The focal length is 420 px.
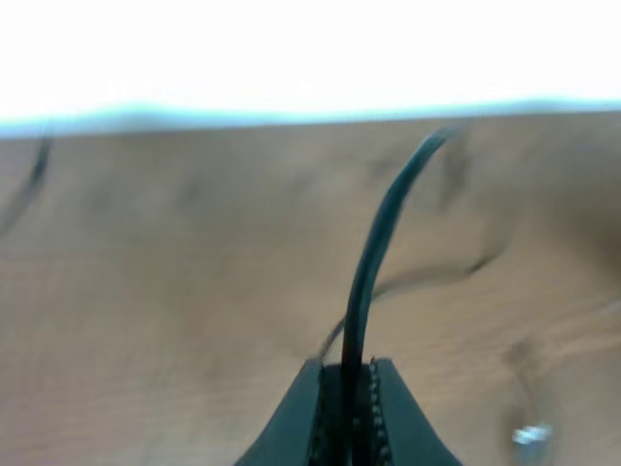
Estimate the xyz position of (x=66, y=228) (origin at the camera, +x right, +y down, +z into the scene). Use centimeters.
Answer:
(-22.1, -0.4, 40.2)

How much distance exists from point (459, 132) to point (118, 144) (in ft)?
1.325

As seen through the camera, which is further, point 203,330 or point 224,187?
point 224,187

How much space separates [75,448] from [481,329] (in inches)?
14.92

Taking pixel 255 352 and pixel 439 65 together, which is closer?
pixel 255 352

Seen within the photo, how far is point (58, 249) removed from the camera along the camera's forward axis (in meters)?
0.394

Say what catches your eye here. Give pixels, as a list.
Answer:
- cord [378,246]

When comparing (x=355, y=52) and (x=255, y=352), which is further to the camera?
(x=355, y=52)

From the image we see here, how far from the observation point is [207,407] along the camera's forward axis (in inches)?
14.24

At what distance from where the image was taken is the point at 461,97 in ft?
1.798

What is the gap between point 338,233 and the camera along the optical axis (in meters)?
0.448

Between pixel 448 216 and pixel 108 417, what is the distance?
1.267 feet

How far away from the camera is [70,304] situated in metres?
0.377

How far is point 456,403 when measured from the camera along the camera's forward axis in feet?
1.300

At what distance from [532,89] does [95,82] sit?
1.767ft

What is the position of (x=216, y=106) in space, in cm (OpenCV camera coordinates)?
(-10.3, -14.0, 47.8)

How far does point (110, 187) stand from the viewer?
1.396 feet

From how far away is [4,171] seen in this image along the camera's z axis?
0.414 metres
